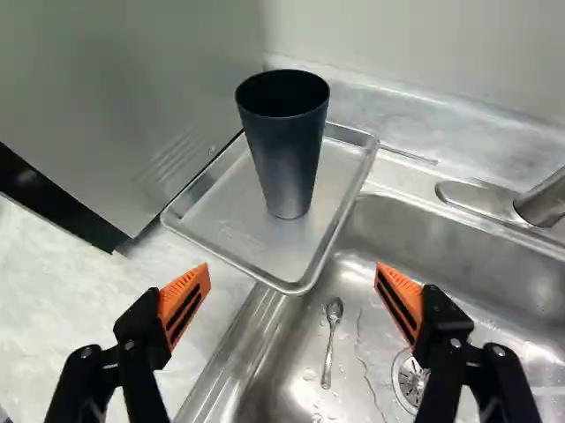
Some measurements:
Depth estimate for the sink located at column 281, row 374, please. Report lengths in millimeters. 375 millimeters.
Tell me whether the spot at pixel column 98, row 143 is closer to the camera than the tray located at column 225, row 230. Yep.
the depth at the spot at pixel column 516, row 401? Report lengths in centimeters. 7.7 centimeters.
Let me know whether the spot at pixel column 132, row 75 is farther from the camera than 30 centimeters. Nope.
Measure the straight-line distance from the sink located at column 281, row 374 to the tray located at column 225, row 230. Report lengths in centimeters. 28.5 centimeters.
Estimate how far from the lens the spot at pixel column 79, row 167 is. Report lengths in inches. 7.1 inches.
